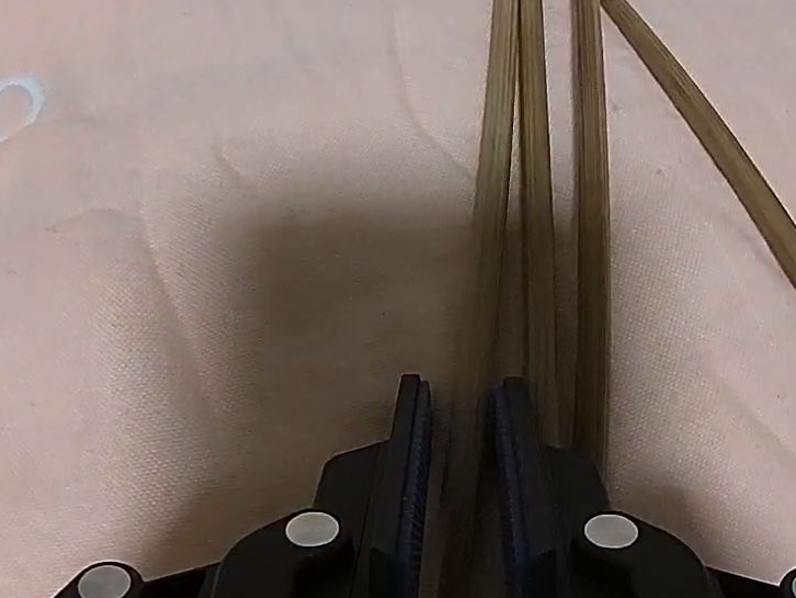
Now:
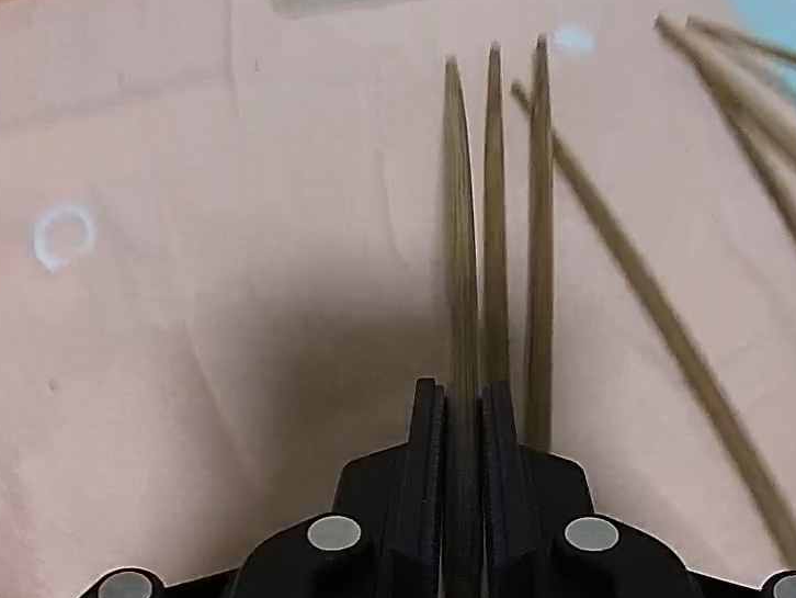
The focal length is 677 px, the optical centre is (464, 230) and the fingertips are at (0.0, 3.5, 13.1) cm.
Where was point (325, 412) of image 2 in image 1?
[313, 312]
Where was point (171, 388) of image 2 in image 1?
[115, 280]
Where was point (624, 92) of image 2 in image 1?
out of view
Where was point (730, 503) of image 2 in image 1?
out of view
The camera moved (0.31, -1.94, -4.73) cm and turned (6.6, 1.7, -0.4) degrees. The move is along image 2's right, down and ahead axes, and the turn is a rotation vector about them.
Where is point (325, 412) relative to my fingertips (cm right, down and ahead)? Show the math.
Match in image 1: (313, 312)
Lens distortion: too large to triangulate
Estimated depth ≈ 18.1 cm
Right of the camera ≈ -3.9 cm
Down from the camera ≈ 5.1 cm
Offset = (right, down, depth) − fingertips = (-3.9, 5.1, 18.1) − (0.0, 3.5, 13.1) = (-3.9, 1.6, 5.0) cm
Would closing now pinch that exact spot? no
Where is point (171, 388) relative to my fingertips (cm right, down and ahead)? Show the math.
Match in image 1: (115, 280)
Lens distortion: large, but it has little effect on this depth
Without the rotation = (115, 280) rotated by (-6.6, -1.7, 0.4) degrees = (83, 358)
Shift in x = 83 − 171 = -88 px
Pixels from centre = 83 − 464 = -381 px
Depth = (focal length × move right − pixels from centre × move ahead) / shift = (677 × 0.31 − (-381) × (-4.73)) / (-88) = (209.87 − 1802.13) / (-88) = -1592.26 / (-88) = 18.1 cm
Right of the camera ≈ -8.6 cm
Down from the camera ≈ 4.6 cm
Offset = (right, down, depth) − fingertips = (-8.6, 4.6, 18.1) − (0.0, 3.5, 13.1) = (-8.6, 1.1, 5.0) cm
Would closing now pinch that exact spot? no
